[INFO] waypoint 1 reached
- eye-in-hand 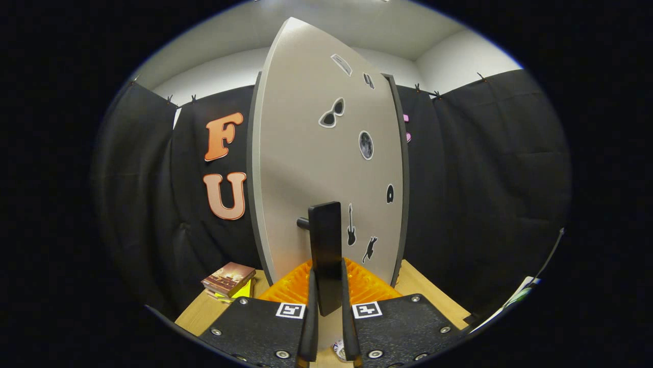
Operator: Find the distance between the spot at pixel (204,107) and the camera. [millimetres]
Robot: 543mm.
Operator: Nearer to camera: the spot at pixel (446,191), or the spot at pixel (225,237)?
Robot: The spot at pixel (446,191).
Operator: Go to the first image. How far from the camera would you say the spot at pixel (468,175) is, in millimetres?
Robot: 436mm.
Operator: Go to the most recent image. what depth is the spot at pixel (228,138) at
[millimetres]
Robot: 587mm.
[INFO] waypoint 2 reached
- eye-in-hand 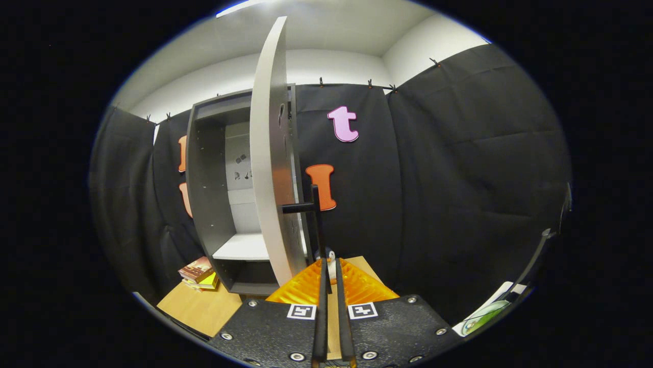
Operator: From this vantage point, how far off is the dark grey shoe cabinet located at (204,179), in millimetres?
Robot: 243mm.
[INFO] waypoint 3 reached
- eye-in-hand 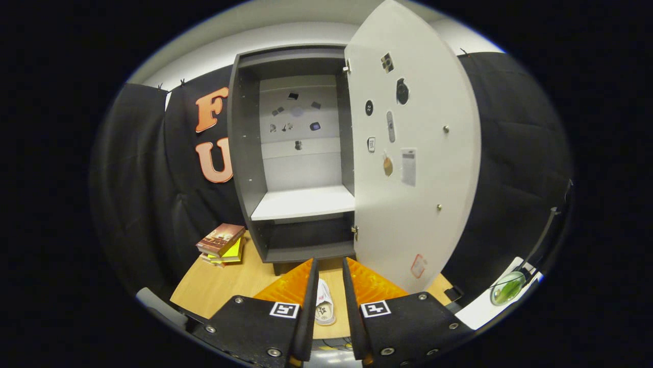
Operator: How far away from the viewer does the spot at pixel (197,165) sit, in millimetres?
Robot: 617mm.
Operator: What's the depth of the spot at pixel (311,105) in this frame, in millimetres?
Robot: 462mm.
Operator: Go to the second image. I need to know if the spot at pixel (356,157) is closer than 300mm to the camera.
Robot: No.
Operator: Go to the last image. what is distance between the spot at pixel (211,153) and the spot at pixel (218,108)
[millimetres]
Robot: 248mm.
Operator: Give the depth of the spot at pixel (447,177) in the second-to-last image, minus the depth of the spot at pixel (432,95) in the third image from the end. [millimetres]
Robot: -73mm.
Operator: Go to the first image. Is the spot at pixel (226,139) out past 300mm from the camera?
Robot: Yes.
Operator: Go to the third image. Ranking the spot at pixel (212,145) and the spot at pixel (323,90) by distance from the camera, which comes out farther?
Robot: The spot at pixel (212,145).
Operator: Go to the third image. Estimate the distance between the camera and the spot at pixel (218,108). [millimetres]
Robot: 548mm.
